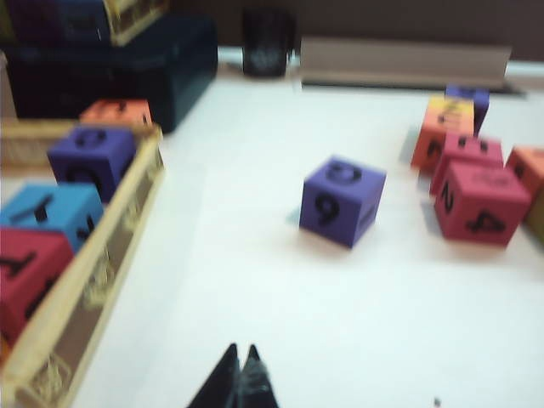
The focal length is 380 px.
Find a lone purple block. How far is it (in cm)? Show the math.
Position in the image: (342, 201)
Edge pixels: (327, 239), (351, 161)
Span in the image = sqrt((351 - 327)^2 + (239 - 161)^2) = 82 px
Actual span ≈ 6.8 cm
Depth = focal length * actual span / span in the image = 380 * 6.8 / 82 = 31.5 cm
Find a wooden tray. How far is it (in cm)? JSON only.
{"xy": [103, 272], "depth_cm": 24.8}
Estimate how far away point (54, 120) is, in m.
0.428
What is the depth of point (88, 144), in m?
0.322
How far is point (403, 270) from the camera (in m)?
0.292
